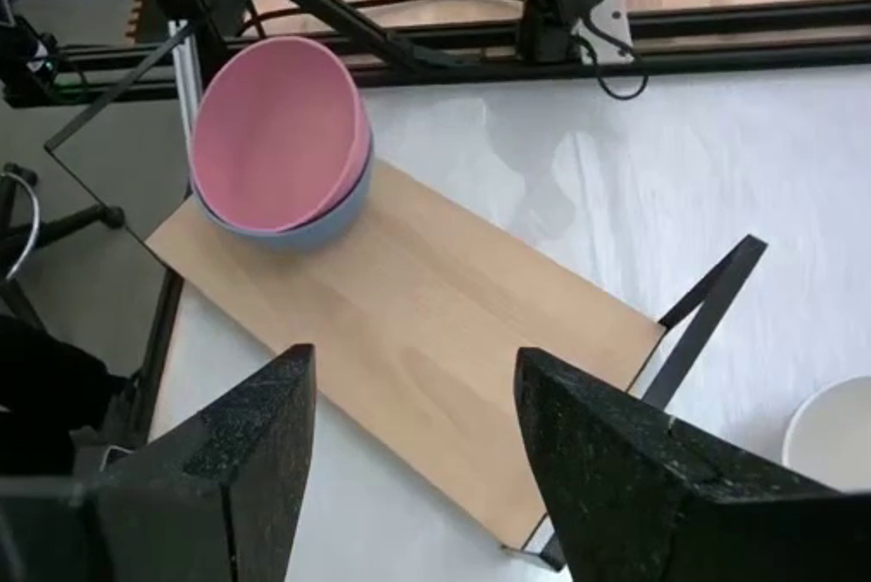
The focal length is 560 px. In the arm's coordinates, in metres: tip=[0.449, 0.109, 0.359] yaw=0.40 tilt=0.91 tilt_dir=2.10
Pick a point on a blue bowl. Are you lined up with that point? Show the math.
Blue bowl: pixel (326, 228)
Going straight down, the gripper lands at: (457, 543)
Error right in the image ≈ -0.081 m
Error up in the image ≈ 0.210 m
Image right, in the arm's axes = (cos(yaw), sin(yaw)) = (cos(0.40), sin(0.40)) = (0.921, 0.389)
Image up, in the arm's axes = (-sin(yaw), cos(yaw)) = (-0.389, 0.921)
Move = error right × image right + error up × image up = -0.081 × (0.921, 0.389) + 0.210 × (-0.389, 0.921) = (-0.156, 0.162) m
Goal = tip + move = (0.449, 0.109) + (-0.156, 0.162) = (0.293, 0.271) m
Distance to move = √((-0.156)² + 0.162²) = 0.225 m
Lined up (within 0.02 m)? 0.225 ≥ 0.02, so no
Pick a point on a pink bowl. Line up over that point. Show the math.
Pink bowl: pixel (280, 144)
Going straight down, the gripper lands at: (457, 543)
Error right in the image ≈ -0.117 m
Error up in the image ≈ 0.283 m
Image right, in the arm's axes = (cos(yaw), sin(yaw)) = (cos(0.40), sin(0.40)) = (0.921, 0.389)
Image up, in the arm's axes = (-sin(yaw), cos(yaw)) = (-0.389, 0.921)
Move = error right × image right + error up × image up = -0.117 × (0.921, 0.389) + 0.283 × (-0.389, 0.921) = (-0.218, 0.215) m
Goal = tip + move = (0.449, 0.109) + (-0.218, 0.215) = (0.231, 0.324) m
Distance to move = √((-0.218)² + 0.215²) = 0.306 m
Lined up before moving (within 0.02 m)? 0.306 ≥ 0.02, so no
